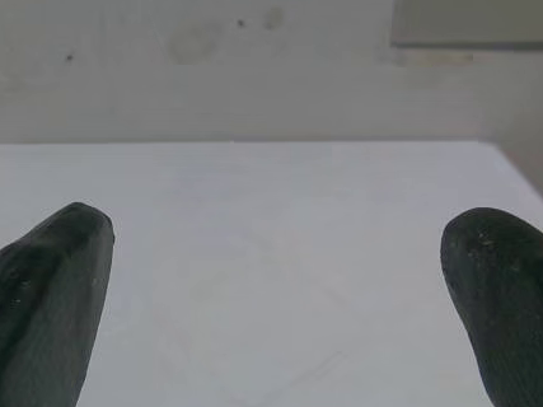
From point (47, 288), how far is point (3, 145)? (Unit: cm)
82.8 cm

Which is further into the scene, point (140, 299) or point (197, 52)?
point (197, 52)

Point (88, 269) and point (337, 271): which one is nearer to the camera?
point (88, 269)

